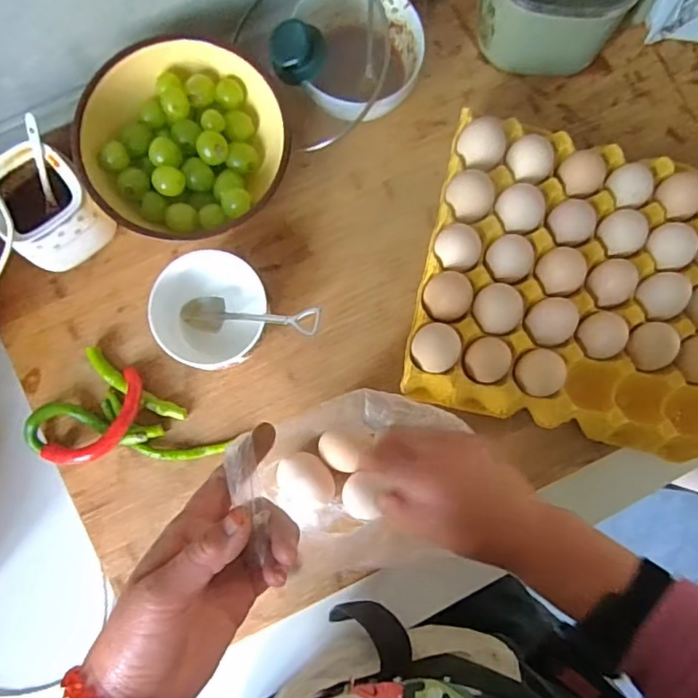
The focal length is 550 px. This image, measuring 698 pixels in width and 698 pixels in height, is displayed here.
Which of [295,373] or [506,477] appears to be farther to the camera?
[295,373]

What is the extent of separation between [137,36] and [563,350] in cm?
48.6

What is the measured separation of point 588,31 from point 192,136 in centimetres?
37.5

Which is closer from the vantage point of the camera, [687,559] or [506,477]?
[506,477]

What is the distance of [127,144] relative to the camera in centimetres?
52.7

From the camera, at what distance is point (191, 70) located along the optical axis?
0.544 m

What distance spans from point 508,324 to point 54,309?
43.1cm

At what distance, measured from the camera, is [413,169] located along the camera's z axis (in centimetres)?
56.9

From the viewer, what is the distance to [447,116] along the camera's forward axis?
0.579 m

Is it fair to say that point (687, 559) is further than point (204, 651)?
Yes

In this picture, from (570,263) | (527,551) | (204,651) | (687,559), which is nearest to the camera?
(204,651)

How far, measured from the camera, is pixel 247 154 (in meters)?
0.537

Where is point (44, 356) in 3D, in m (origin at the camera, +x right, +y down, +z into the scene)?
(-0.286, 0.010, 0.544)

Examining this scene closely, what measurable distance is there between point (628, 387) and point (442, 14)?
43.3cm

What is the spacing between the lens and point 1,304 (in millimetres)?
565

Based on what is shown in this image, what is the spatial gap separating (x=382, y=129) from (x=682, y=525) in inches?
47.56

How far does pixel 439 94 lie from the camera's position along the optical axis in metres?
0.584

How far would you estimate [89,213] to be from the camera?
503mm

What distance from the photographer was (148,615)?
0.273 meters

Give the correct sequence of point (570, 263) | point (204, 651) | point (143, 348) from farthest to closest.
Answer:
point (143, 348)
point (570, 263)
point (204, 651)

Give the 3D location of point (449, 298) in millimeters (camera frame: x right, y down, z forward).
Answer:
(94, -44, 504)

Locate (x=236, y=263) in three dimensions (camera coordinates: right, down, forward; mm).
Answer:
(-104, -78, 541)

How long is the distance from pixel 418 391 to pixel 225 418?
0.616 feet
